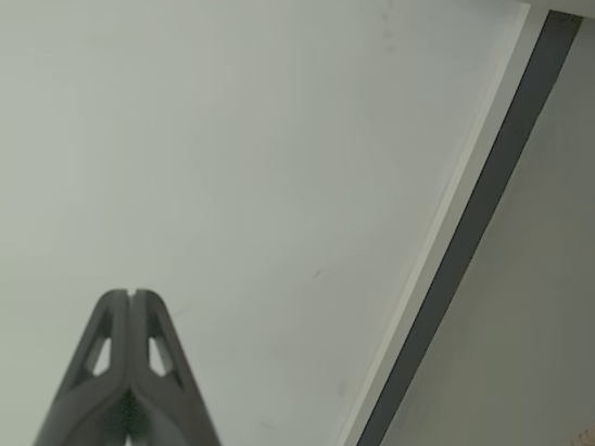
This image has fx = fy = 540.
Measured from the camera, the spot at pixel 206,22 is 518 mm away.
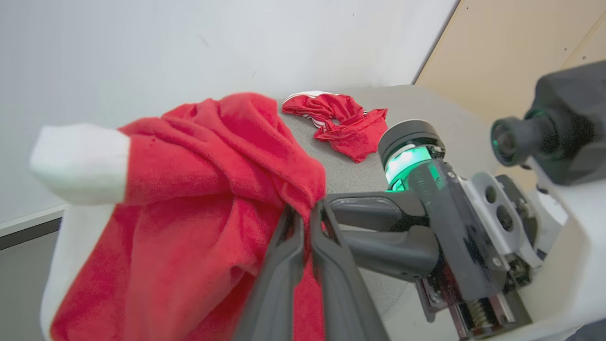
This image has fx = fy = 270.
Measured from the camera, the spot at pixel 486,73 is 1110 mm away.
